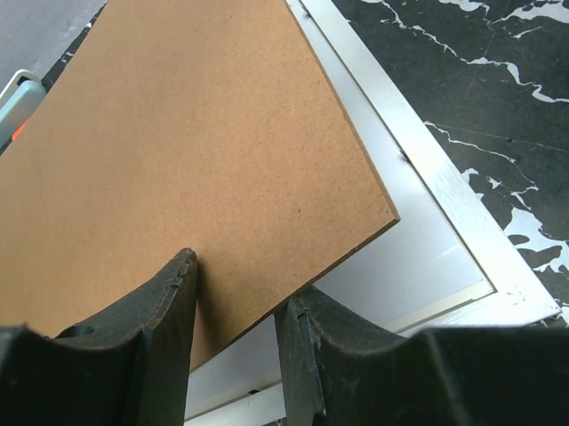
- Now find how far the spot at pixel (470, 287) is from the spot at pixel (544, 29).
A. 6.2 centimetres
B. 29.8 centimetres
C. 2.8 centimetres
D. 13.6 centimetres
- D
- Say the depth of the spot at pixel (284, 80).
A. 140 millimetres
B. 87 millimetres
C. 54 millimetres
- A
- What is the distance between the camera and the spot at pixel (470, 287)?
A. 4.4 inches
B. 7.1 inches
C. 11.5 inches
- B
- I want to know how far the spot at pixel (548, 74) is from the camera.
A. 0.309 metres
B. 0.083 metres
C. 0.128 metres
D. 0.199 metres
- D
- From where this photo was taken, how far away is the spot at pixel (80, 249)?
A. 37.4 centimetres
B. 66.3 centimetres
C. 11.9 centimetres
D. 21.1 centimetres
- D
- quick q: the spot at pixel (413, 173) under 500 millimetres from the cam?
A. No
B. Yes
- B
